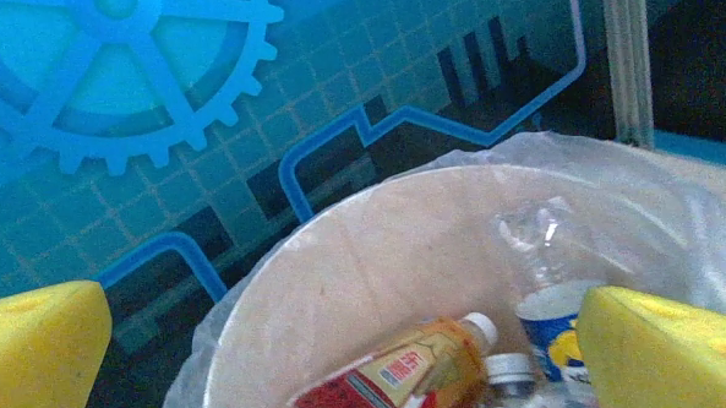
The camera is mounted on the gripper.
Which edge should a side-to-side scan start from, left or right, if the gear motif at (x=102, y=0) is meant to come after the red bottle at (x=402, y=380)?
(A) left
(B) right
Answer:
(B) right
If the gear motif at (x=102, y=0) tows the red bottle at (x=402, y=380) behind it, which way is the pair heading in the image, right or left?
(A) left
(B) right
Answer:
(A) left
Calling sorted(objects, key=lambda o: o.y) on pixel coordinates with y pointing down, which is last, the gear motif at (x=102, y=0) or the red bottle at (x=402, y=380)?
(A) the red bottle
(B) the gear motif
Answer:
(A) the red bottle
